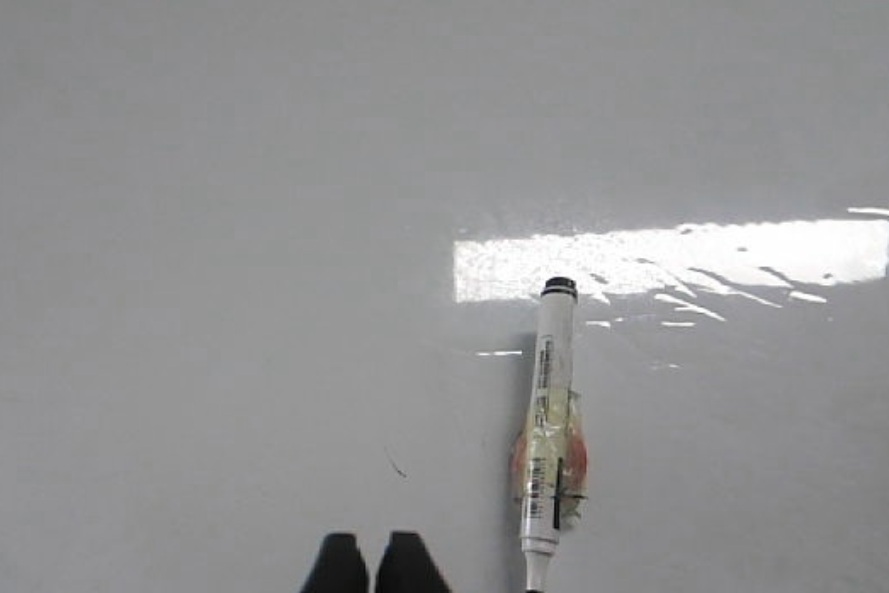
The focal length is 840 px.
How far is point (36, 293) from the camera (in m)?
0.39
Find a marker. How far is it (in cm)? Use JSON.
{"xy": [549, 398], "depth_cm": 33.7}
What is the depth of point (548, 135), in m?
0.43
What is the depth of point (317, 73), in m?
0.45
